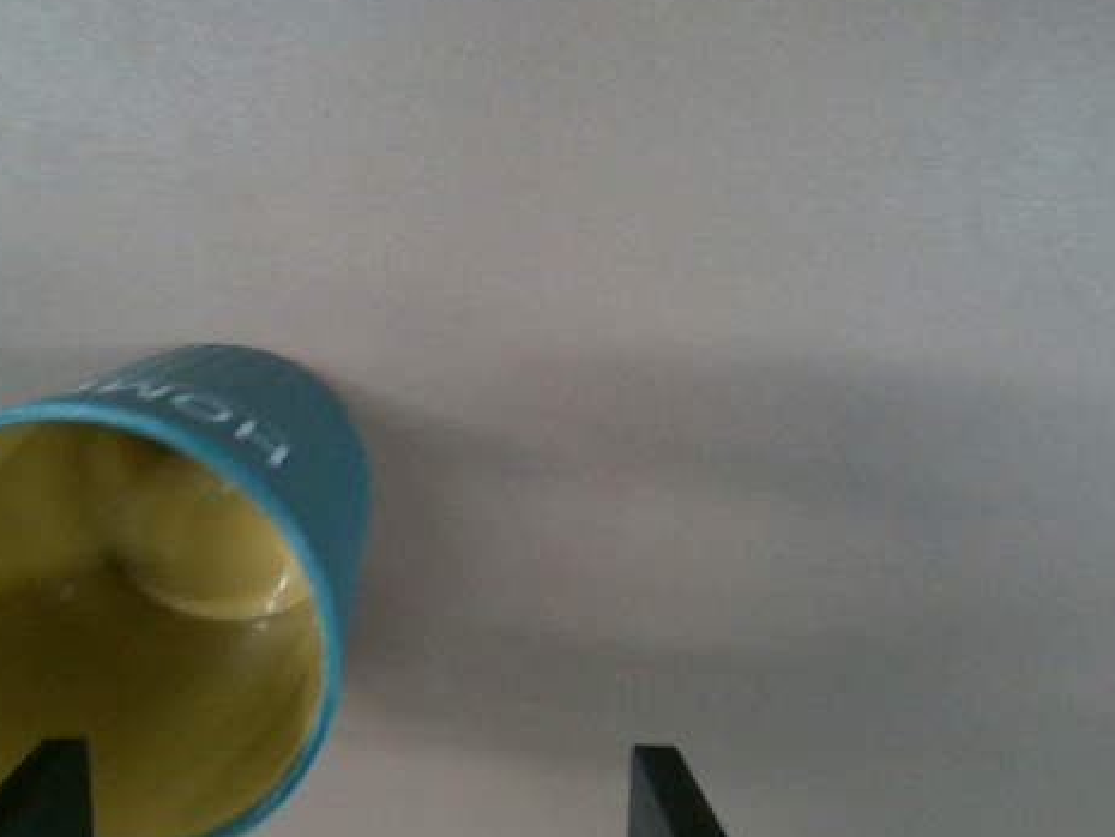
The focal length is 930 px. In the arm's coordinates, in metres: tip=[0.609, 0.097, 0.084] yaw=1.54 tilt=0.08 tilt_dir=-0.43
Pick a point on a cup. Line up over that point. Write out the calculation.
Cup: pixel (113, 562)
Where the gripper would land: (395, 596)
Gap right in the picture ~ -0.074 m
Gap up in the picture ~ 0.010 m
Picture right, in the arm's axes = (cos(yaw), sin(yaw)) = (cos(1.54), sin(1.54)) = (0.031, 1.000)
Picture up, in the arm's axes = (-sin(yaw), cos(yaw)) = (-1.000, 0.031)
Move = gap right * picture right + gap up * picture up = -0.074 * (0.031, 1.000) + 0.010 * (-1.000, 0.031) = (-0.012, -0.074) m
Goal = tip + move = (0.609, 0.097) + (-0.012, -0.074) = (0.597, 0.023) m
Length of the move = sqrt((-0.012)**2 + (-0.074)**2) = 0.075 m
Lined up already (within 0.02 m)? 0.075 >= 0.02, so no
